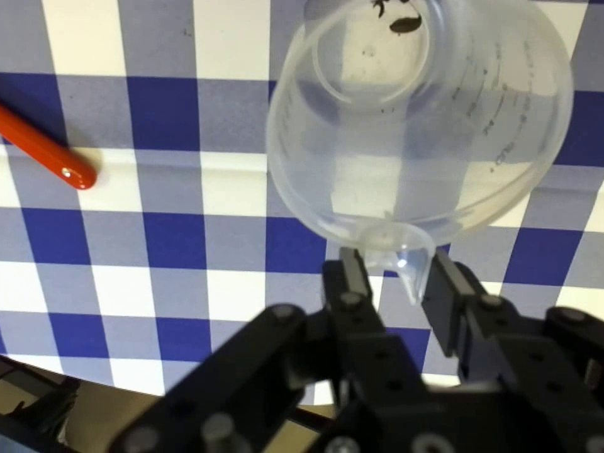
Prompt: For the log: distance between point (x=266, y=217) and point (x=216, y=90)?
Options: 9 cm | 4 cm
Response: 9 cm

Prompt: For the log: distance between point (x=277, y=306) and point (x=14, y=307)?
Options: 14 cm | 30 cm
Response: 30 cm

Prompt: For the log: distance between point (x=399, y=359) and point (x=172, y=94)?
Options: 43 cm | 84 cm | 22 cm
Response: 22 cm

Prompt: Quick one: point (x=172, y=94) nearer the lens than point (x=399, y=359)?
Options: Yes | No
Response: No

